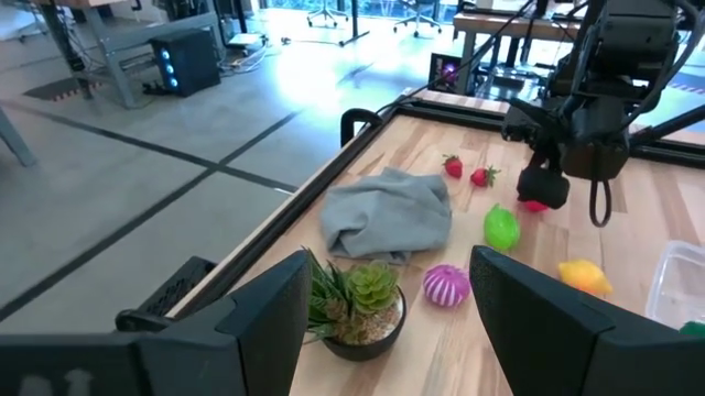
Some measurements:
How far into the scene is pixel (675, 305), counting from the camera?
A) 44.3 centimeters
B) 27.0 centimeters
A
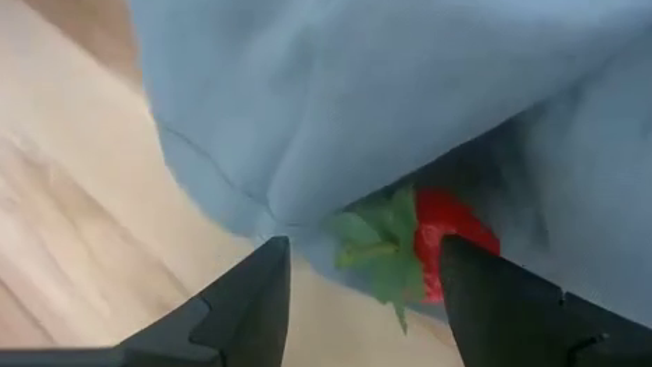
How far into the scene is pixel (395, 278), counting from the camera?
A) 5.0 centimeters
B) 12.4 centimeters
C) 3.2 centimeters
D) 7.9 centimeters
B
